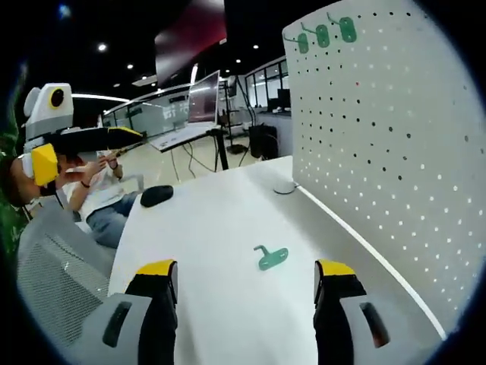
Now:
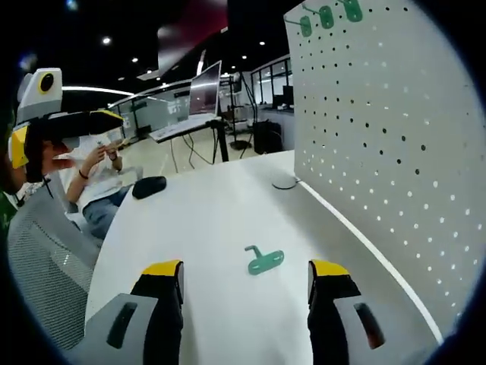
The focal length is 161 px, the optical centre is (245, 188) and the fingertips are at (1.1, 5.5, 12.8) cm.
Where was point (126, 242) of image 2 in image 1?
[140, 249]
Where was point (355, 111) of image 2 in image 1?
[349, 124]
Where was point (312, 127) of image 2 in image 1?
[309, 138]
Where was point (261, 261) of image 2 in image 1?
[269, 258]
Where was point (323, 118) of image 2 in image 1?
[318, 130]
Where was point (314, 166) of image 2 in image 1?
[310, 172]
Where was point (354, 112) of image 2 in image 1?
[348, 125]
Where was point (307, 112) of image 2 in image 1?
[304, 124]
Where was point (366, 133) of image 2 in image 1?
[357, 144]
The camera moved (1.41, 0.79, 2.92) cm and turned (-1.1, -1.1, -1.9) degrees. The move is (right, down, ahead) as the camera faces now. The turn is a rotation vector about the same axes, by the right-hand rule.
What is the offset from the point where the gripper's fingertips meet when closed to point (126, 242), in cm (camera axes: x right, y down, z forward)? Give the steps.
Match in image 1: (140, 249)
Lens distortion: too large to triangulate
Depth by eye ≈ 21.2 cm
Right of the camera ≈ -20.8 cm
Down from the camera ≈ 9.4 cm
Offset = (right, down, depth) - fingertips = (-20.8, 9.4, 21.2) - (1.1, 5.5, 12.8) = (-21.9, 3.9, 8.4) cm
Would closing now pinch that exact spot? no
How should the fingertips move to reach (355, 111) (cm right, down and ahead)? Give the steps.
Match in image 1: (349, 124)
Lens distortion: too large to triangulate
Depth by eye ≈ 14.7 cm
Right of the camera ≈ 13.6 cm
Down from the camera ≈ -9.5 cm
Offset = (right, down, depth) - fingertips = (13.6, -9.5, 14.7) - (1.1, 5.5, 12.8) = (12.5, -15.0, 1.9) cm
Would closing now pinch that exact spot? no
